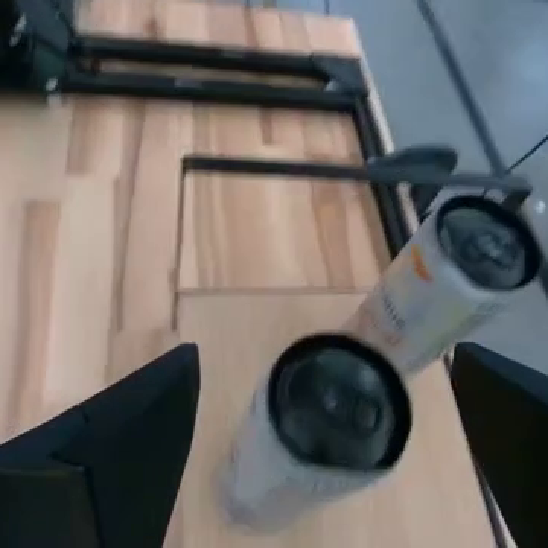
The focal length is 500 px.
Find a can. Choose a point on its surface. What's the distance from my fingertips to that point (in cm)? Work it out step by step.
Where the fingertips would meet: at (334, 362), depth ~ 10.9 cm
Can: at (469, 258), depth ~ 22.5 cm
Forward = object depth - fingertip depth = 22.5 - 10.9 = 11.6 cm
Right of the fingertips ~ 7.3 cm
Down from the fingertips ~ -2.8 cm
Distance = sqrt(forward**2 + right**2 + down**2) = sqrt(11.6**2 + 7.3**2 + (-2.8)**2) = 14.0 cm
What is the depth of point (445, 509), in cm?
31.9
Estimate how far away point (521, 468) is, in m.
0.082
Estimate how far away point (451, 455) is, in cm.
33.9
